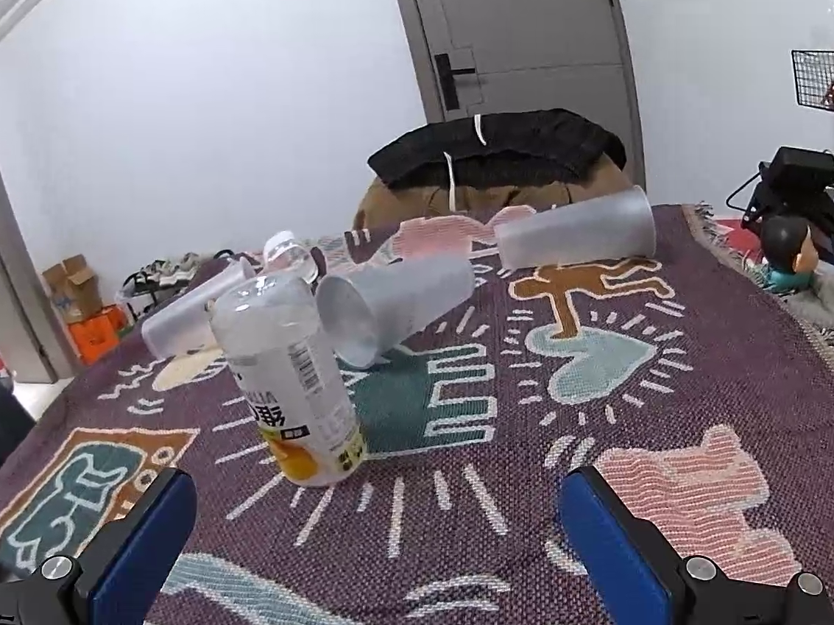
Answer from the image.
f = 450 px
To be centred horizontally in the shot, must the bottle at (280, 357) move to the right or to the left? right
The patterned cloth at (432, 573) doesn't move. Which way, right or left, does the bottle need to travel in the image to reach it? right
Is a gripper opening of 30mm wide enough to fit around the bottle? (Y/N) N
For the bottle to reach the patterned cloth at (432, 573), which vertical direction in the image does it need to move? down
